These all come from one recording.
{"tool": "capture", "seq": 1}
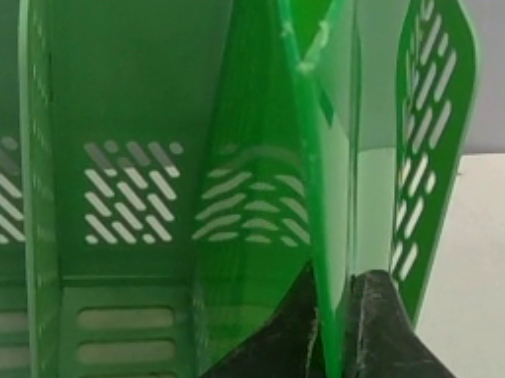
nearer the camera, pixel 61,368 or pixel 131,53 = pixel 131,53
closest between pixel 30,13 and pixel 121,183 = pixel 30,13
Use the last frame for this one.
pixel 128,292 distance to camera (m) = 0.465
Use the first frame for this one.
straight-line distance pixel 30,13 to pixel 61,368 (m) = 0.210
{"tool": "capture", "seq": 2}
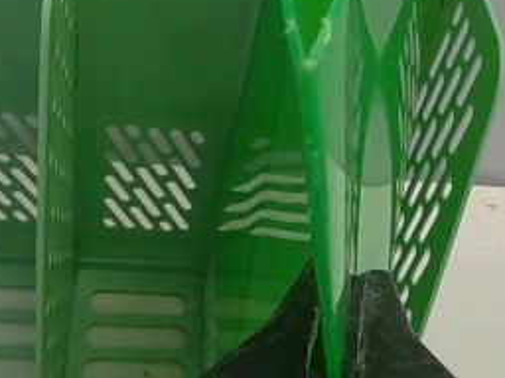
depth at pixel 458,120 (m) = 0.275
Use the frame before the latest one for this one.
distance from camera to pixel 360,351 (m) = 0.099
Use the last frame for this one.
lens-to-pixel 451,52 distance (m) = 0.284
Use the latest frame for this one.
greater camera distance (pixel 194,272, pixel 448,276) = pixel 448,276
